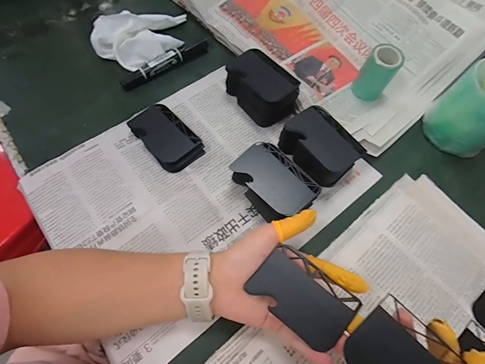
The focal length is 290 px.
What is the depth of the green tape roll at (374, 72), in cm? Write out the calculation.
Opposite edges: (395, 46), (361, 99)
Real size ≈ 8.6 cm
Apparent size = √((395 - 361)² + (99 - 46)²) = 63 px
Distance = focal length · real size / apparent size = 290 · 8.6 / 63 = 39.6 cm
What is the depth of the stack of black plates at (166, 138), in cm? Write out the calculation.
Opposite edges: (144, 110), (190, 163)
Real size ≈ 9.0 cm
Apparent size = √((190 - 144)² + (163 - 110)²) = 70 px
Distance = focal length · real size / apparent size = 290 · 9.0 / 70 = 37.3 cm
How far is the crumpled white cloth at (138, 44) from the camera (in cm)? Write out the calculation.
Opposite edges: (90, 36), (184, 43)
Real size ≈ 14.1 cm
Apparent size = √((184 - 90)² + (43 - 36)²) = 94 px
Distance = focal length · real size / apparent size = 290 · 14.1 / 94 = 43.5 cm
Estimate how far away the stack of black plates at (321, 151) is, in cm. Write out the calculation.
Opposite edges: (288, 118), (344, 174)
Real size ≈ 9.5 cm
Apparent size = √((344 - 288)² + (174 - 118)²) = 79 px
Distance = focal length · real size / apparent size = 290 · 9.5 / 79 = 34.9 cm
